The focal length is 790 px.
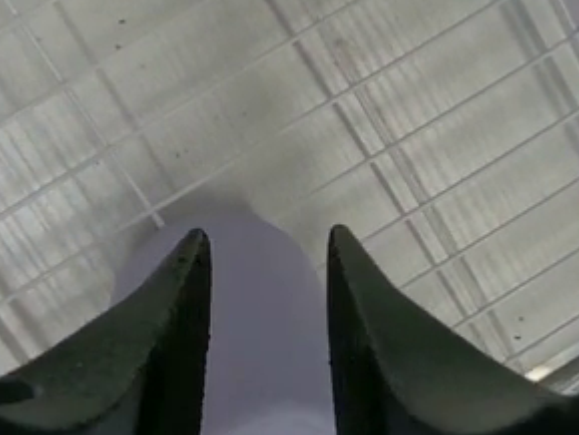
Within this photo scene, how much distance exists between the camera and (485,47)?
0.31m

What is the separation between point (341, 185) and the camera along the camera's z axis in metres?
0.32

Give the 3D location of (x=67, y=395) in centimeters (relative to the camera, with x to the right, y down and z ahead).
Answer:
(-2.1, 1.7, 7.5)

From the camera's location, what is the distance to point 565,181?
332 mm

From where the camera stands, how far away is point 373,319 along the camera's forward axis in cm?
10.1

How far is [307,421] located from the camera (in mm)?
185

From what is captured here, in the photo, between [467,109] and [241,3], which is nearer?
[241,3]

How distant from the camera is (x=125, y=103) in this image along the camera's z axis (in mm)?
293

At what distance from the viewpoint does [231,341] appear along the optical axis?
19.5 cm

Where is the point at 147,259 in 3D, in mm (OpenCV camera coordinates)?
(-54, 16, 301)

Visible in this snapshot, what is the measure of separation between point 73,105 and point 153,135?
0.03 meters

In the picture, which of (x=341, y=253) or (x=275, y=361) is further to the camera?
(x=275, y=361)

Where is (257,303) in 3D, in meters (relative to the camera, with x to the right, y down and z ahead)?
(-0.009, 0.023, 0.215)

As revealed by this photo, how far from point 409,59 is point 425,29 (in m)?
0.01

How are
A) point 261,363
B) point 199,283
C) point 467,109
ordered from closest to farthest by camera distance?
point 199,283 → point 261,363 → point 467,109

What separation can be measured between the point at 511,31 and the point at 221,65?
0.12 meters

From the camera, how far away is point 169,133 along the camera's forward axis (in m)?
0.30

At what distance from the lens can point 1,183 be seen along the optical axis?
0.29 meters

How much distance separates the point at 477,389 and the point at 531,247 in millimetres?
273

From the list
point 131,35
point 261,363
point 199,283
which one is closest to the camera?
point 199,283

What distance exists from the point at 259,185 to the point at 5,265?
0.336 feet

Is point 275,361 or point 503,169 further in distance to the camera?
point 503,169

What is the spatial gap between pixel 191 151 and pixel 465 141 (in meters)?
0.11
